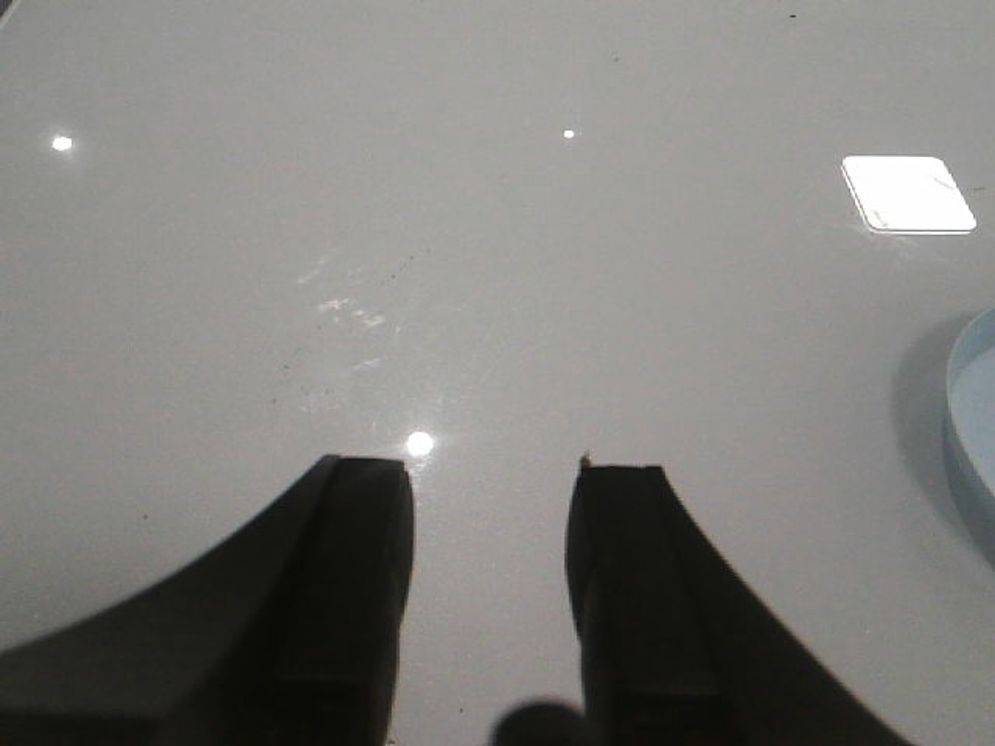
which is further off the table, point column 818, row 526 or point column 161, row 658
Point column 161, row 658.

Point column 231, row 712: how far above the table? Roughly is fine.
Roughly 10 inches.

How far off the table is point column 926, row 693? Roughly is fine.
Roughly 0 inches.

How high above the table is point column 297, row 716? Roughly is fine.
Roughly 9 inches.

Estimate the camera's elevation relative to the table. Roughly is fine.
Roughly 13 inches.

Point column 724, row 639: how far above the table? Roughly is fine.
Roughly 9 inches.

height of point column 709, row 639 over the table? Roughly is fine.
Roughly 9 inches.

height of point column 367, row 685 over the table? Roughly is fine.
Roughly 9 inches.

